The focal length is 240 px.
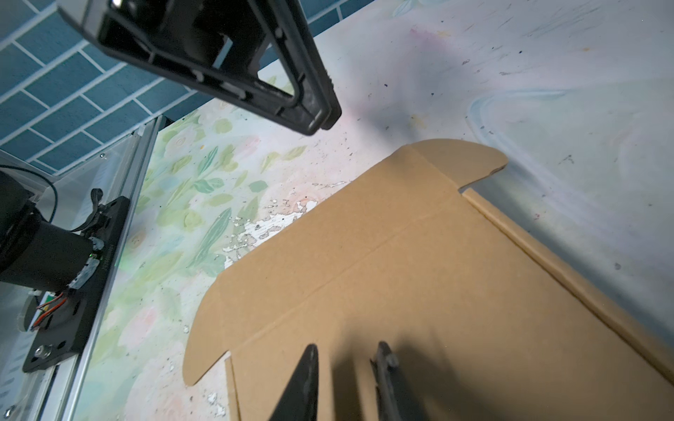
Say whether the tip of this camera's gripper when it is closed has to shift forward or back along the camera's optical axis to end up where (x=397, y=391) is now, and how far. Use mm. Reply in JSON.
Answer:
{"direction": "back", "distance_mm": 27}

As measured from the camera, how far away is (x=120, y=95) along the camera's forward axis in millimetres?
444

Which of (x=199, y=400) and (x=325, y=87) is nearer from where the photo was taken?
(x=325, y=87)

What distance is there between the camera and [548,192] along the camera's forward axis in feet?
0.51

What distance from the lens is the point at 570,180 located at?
0.507ft

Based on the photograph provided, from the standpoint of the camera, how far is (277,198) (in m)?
0.24

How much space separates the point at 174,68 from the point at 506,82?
251mm

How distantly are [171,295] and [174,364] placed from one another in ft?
0.21

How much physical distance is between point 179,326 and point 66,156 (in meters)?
0.55

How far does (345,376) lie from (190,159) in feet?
1.18

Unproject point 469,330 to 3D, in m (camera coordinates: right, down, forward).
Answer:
(0.056, 0.045, 0.103)

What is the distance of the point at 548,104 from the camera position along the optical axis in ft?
0.61

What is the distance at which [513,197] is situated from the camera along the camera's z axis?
16.2cm

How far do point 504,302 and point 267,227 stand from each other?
191mm

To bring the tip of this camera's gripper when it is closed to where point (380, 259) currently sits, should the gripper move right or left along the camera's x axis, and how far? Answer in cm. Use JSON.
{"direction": "right", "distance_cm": 2.2}

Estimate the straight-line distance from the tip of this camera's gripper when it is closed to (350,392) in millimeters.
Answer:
28

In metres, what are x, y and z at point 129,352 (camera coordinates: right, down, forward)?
(-0.193, 0.114, 0.216)

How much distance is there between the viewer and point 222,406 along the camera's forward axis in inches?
6.43

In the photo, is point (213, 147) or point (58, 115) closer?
point (213, 147)

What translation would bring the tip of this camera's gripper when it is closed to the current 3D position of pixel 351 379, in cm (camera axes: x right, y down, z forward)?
(0.5, 2.0, 1.7)

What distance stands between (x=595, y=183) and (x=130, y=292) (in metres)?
0.41

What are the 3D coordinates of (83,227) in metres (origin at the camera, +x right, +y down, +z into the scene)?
(-0.341, 0.011, 0.313)

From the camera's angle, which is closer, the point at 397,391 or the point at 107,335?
the point at 397,391

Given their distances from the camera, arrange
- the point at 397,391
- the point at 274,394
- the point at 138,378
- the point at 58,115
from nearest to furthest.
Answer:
the point at 397,391 < the point at 274,394 < the point at 138,378 < the point at 58,115

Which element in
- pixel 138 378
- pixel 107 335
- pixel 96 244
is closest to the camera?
pixel 138 378

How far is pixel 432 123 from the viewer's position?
21.9 centimetres

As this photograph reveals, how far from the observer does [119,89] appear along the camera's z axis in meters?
0.44
